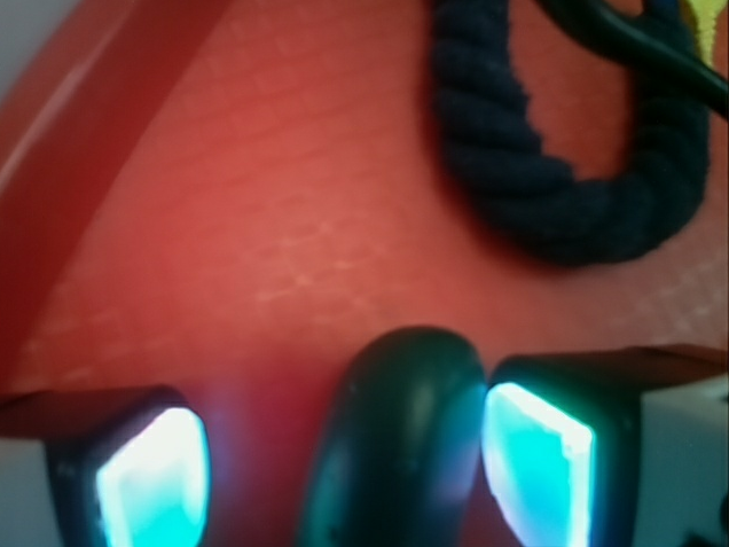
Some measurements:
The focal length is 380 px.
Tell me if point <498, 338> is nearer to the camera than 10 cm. yes
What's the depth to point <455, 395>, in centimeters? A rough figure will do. Roughly 5 cm from the viewpoint.
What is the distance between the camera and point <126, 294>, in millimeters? Roughly 66 mm.
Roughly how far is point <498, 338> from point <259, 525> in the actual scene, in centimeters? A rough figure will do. Roughly 6 cm in a straight line.
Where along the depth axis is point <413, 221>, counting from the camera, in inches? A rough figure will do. Roughly 3 in.
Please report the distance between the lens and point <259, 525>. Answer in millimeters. The camera is 62 mm from point <259, 525>.
